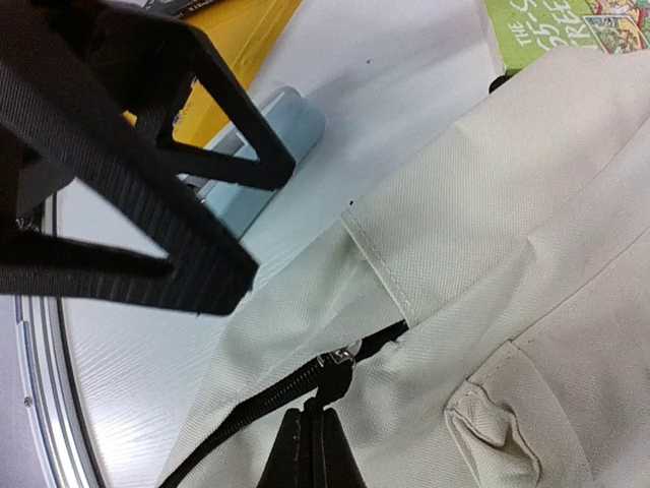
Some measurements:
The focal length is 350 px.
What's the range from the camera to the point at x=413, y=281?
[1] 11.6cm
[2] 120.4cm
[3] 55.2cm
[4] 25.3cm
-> 1
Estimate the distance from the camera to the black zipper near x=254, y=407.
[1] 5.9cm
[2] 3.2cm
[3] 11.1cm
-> 3
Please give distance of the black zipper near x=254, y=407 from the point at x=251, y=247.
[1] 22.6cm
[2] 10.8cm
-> 2
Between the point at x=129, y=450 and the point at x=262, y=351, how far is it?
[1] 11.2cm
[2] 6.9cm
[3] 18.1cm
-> 3
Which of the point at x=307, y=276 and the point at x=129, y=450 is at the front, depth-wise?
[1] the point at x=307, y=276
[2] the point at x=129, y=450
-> 1
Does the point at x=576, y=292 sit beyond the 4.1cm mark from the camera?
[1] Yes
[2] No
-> 1
